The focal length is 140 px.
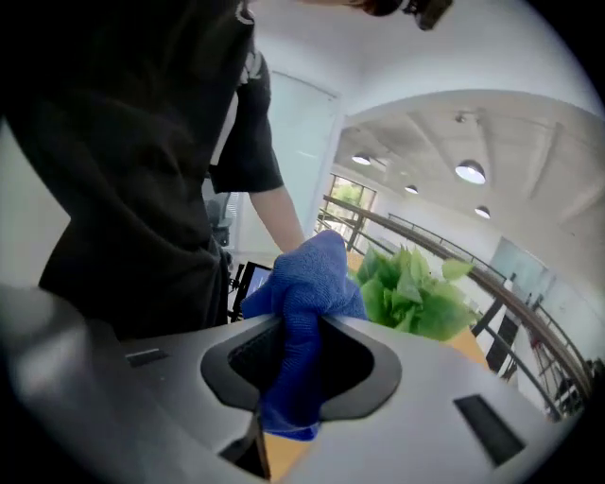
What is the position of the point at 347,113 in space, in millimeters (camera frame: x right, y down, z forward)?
(601, -1769, 1518)

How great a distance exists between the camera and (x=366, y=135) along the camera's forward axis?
385.7cm

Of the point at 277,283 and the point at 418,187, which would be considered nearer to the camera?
the point at 277,283

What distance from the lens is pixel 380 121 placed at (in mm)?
2881

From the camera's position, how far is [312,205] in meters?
2.042

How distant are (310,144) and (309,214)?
0.966m

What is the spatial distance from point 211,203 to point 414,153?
575.7 cm

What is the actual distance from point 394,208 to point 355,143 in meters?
3.496

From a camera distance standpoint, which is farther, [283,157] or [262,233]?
[262,233]

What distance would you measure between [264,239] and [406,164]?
18.624 ft

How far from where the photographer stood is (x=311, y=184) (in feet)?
6.208

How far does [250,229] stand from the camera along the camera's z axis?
1.919 metres

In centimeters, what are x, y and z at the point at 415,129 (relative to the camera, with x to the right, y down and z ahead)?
(289.7, -293.1, 254.4)

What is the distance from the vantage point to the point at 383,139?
3660 millimetres

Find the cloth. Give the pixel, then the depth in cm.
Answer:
(307, 275), 9.6 cm

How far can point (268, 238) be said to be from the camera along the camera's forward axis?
2.098 m

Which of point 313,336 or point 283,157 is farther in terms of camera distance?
point 283,157

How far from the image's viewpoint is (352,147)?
4.203 meters
